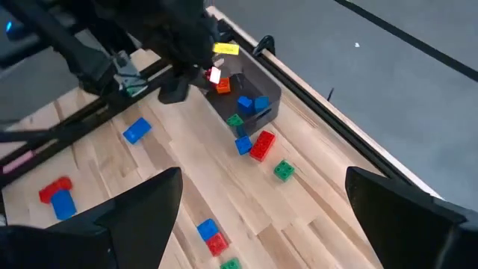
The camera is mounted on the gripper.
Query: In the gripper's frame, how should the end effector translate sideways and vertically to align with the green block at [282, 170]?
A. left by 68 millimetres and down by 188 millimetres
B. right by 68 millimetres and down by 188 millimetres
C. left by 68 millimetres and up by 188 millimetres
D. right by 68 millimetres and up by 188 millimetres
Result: B
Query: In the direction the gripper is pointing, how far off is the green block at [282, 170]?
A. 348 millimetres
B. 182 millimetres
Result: A
